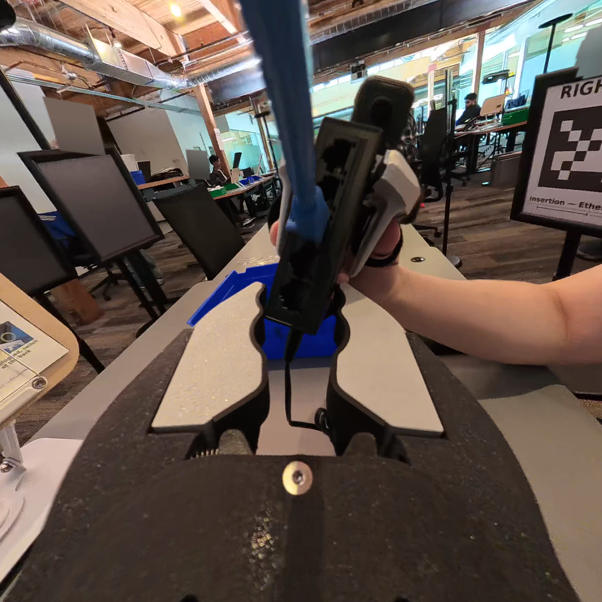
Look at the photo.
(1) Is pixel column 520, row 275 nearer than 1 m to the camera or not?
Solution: Nope.
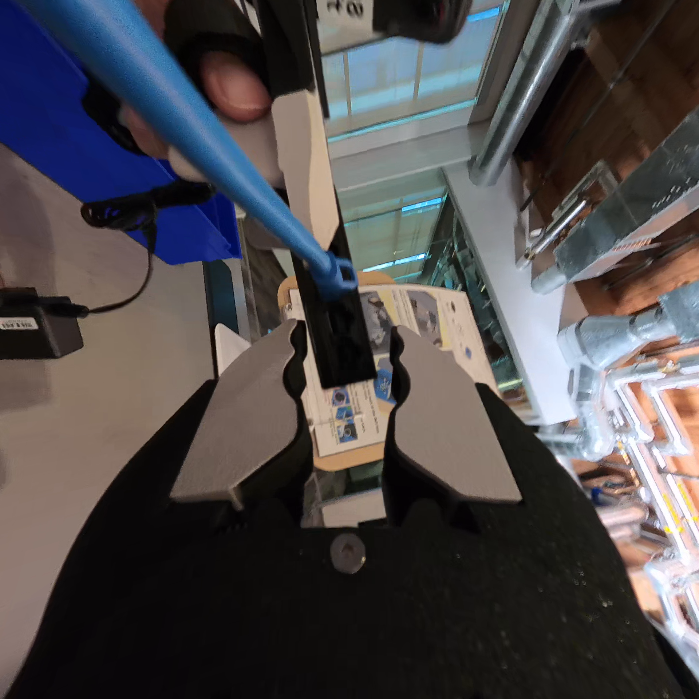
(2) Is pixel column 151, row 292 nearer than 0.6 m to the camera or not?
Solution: Yep.
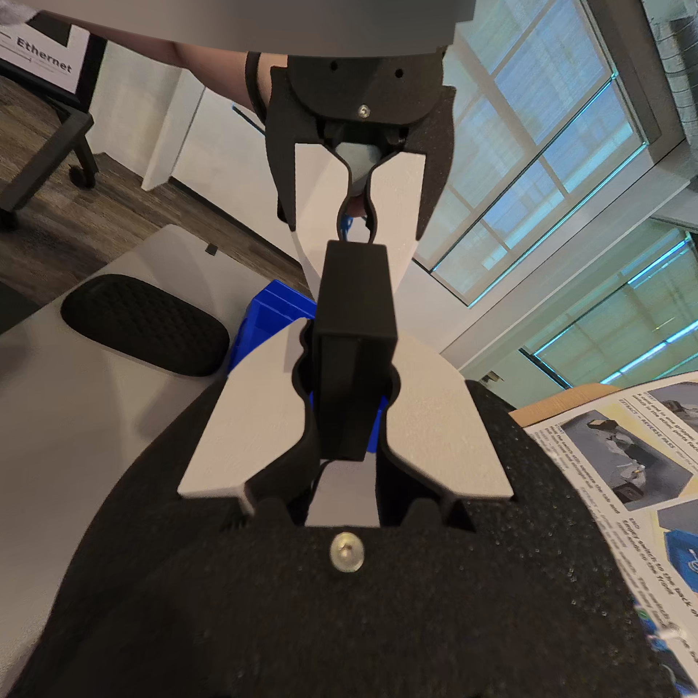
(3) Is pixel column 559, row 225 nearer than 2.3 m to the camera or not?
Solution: Nope.
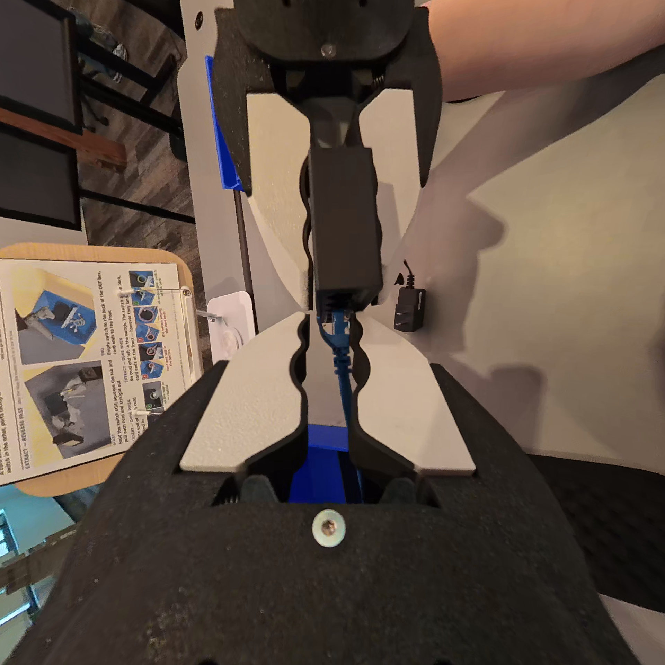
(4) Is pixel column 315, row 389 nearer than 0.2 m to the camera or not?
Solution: Nope.
